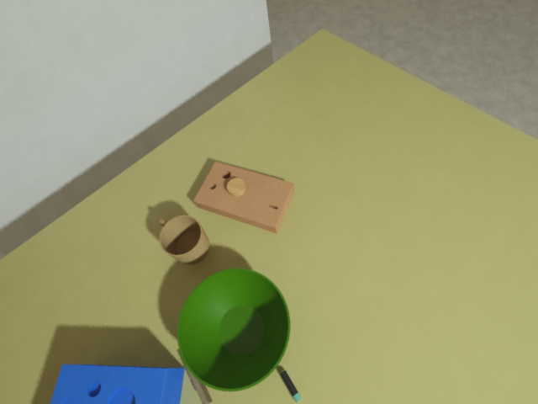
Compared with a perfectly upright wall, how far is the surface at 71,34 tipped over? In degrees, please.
0 deg

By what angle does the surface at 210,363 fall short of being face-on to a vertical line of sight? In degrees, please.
54 deg

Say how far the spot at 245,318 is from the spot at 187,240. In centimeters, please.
18.8 centimetres

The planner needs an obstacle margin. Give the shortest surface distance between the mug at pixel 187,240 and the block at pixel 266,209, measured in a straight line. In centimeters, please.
4.4 centimetres

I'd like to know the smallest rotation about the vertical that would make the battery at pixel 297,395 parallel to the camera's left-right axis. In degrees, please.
58 deg

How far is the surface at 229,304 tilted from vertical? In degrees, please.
44 deg

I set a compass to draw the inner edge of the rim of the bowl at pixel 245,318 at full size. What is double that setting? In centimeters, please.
16.2 centimetres

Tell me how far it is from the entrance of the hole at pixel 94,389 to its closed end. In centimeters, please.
0.8 centimetres

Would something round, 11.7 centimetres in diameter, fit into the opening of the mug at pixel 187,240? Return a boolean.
False

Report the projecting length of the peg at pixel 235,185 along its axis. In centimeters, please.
1.2 centimetres

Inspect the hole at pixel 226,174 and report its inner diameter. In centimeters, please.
2.0 centimetres

